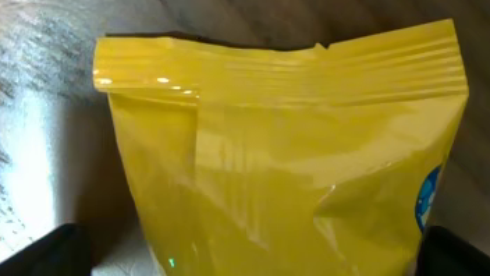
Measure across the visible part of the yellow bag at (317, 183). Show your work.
Physical size: about 5.2 cm
Opposite edges: (132, 193), (437, 178)
Size in pixels = sqrt((437 - 132)^2 + (193 - 178)^2) = 305 px
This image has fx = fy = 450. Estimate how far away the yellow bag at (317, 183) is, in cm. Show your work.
Depth = focal length * physical size / size in pixels = 450 * 5.2 / 305 = 7.7 cm
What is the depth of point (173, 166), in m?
0.07
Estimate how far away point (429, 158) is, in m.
0.07
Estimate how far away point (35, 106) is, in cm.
8.8
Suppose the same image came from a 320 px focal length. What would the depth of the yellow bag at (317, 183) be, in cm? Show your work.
Depth = focal length * physical size / size in pixels = 320 * 5.2 / 305 = 5.5 cm
